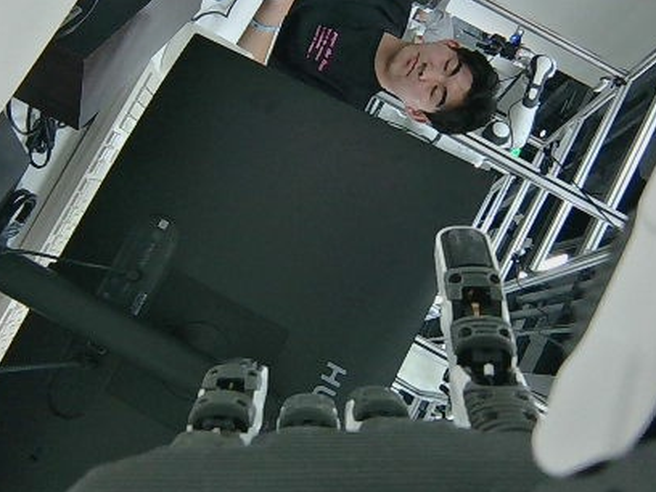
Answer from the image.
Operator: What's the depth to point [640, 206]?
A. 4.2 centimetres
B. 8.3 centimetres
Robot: B
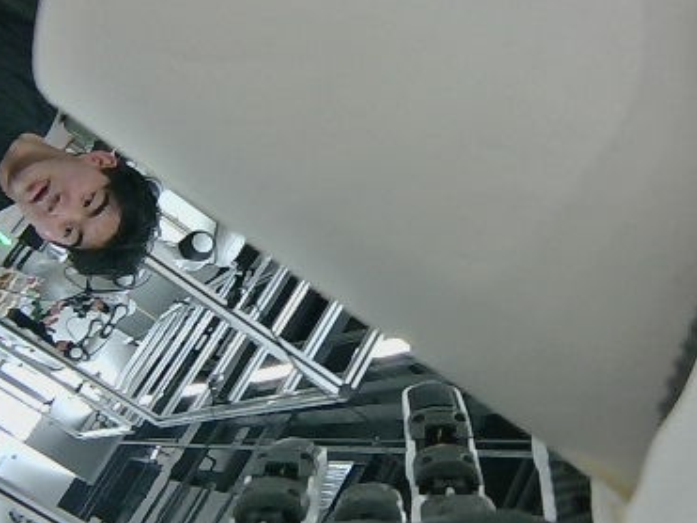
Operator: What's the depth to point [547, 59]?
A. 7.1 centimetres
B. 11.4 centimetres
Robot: B
